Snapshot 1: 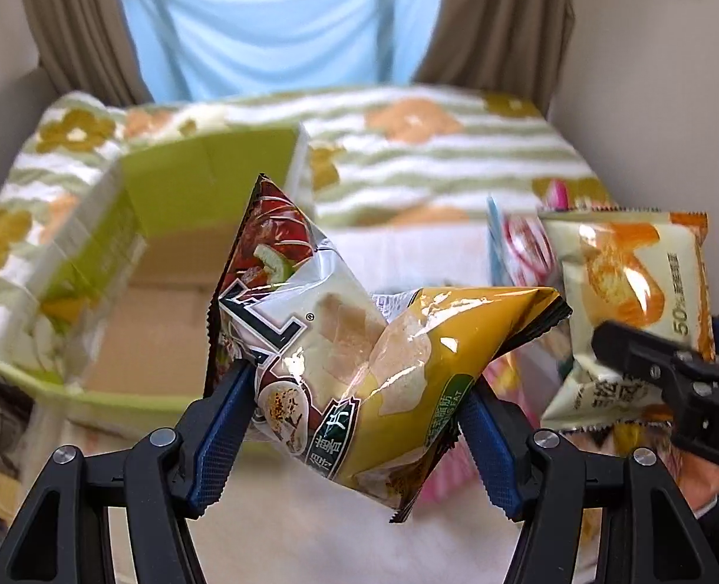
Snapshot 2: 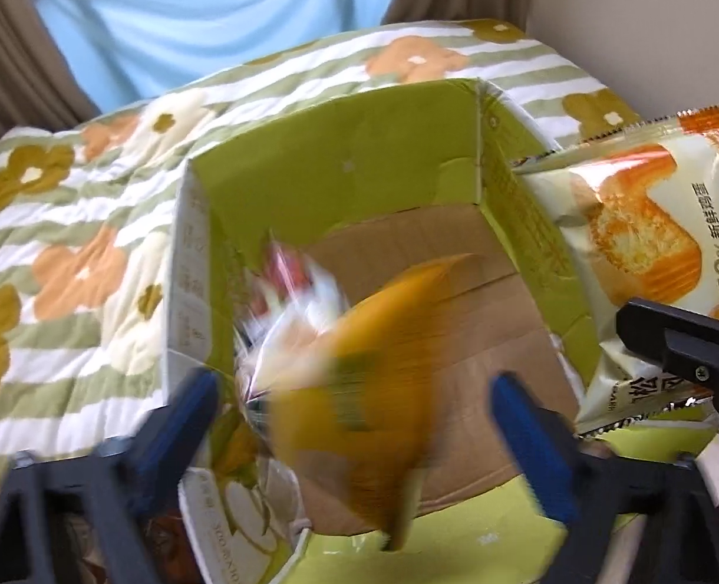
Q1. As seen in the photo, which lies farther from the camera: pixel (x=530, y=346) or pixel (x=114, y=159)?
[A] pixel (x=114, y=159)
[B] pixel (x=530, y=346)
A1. [A]

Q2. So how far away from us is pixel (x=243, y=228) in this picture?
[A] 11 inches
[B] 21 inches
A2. [A]

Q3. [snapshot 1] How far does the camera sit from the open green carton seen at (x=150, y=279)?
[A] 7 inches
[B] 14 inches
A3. [B]

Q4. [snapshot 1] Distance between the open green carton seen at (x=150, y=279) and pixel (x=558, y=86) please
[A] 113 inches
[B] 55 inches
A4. [B]

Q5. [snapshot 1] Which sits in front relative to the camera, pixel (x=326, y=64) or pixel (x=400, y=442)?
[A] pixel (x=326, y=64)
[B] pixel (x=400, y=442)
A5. [B]

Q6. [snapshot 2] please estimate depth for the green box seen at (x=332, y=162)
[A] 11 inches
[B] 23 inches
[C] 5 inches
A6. [A]

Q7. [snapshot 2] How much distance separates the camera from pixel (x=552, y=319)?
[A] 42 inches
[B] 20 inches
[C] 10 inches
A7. [C]

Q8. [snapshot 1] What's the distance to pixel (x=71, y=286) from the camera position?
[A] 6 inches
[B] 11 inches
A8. [B]

